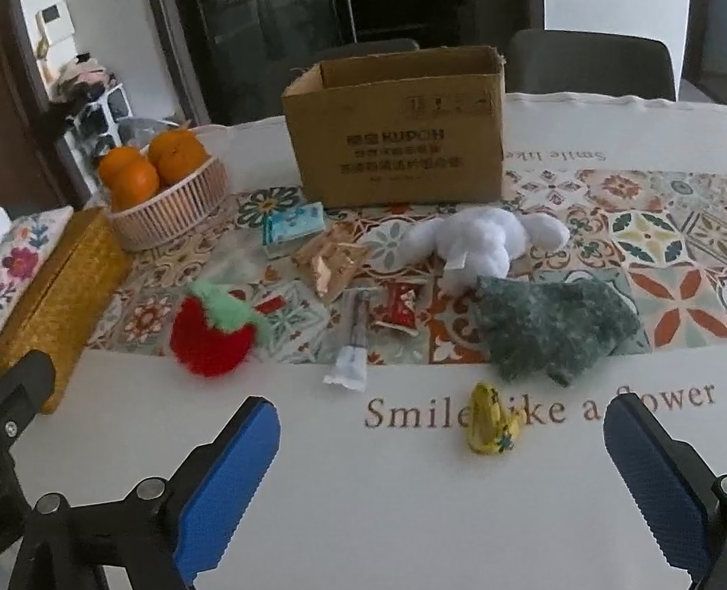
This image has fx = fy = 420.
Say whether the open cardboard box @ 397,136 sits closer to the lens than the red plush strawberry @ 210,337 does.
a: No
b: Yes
a
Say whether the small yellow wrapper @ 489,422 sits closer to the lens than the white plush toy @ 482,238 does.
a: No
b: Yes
b
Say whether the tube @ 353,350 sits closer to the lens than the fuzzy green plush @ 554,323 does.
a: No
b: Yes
a
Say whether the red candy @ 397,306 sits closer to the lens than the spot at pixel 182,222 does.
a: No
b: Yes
b
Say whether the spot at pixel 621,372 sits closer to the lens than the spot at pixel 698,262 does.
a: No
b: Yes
b
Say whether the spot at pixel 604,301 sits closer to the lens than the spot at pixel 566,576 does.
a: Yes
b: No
b
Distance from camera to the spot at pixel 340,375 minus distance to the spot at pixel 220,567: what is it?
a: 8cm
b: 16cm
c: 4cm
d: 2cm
a
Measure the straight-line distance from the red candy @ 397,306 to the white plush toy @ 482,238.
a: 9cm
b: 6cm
a
